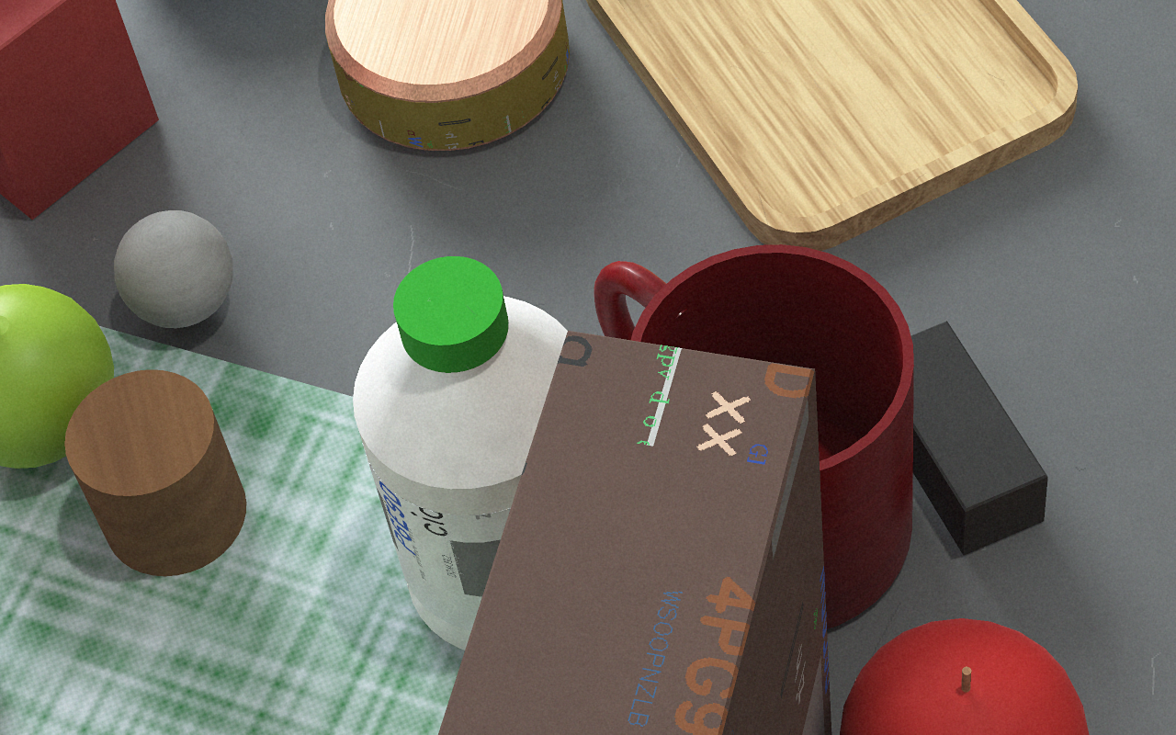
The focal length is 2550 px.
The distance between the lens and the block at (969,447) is 78.6 cm.
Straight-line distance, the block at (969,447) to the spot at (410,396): 18.6 cm.
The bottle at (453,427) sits 70.2 cm from the camera.
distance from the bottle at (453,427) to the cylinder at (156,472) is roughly 12.4 cm
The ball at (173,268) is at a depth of 84.3 cm.
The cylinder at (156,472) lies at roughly 78.1 cm from the camera.
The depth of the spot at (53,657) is 80.4 cm.
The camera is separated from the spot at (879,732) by 70.3 cm.
